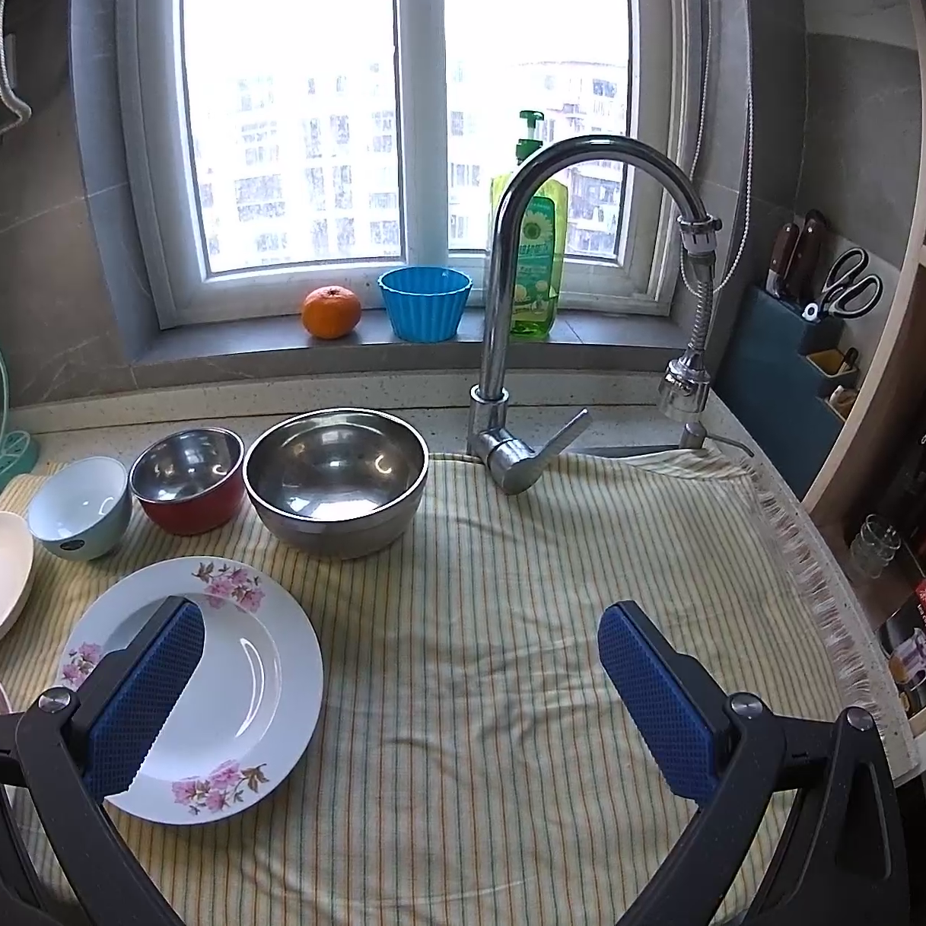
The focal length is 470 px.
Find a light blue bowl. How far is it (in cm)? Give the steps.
Position in the image: (424, 299)
Edges: (384, 303), (466, 303)
Size in the image = 466 - 384 = 82 px
Physical size ~ 9.5 cm
Depth = focal length * physical size / size in the image = 470 * 9.5 / 82 = 54.5 cm
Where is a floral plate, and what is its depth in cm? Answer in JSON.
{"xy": [242, 724], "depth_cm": 26.0}
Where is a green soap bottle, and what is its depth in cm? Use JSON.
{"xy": [542, 233], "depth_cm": 47.5}
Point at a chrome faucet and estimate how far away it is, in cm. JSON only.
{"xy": [512, 460], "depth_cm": 40.3}
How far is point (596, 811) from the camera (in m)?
0.215
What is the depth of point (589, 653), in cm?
30.3
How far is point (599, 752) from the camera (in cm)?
24.7
